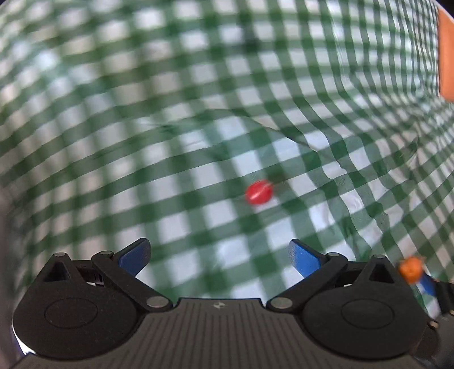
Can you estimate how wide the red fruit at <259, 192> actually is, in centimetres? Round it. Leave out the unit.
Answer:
3
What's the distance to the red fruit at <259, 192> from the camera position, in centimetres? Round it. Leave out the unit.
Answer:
26
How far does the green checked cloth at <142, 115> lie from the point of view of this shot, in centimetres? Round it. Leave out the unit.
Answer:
29
